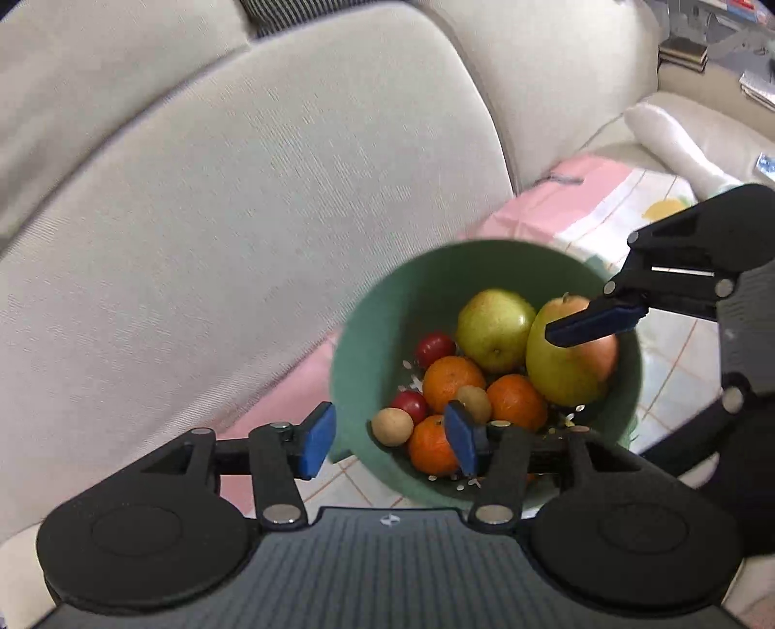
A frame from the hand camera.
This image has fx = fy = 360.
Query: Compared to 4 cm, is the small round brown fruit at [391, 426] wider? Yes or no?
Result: No
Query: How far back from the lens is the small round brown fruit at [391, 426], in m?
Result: 0.212 m
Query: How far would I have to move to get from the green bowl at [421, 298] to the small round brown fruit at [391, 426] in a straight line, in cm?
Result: 11.1 cm
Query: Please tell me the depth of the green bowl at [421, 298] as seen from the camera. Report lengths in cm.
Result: 28.2 cm
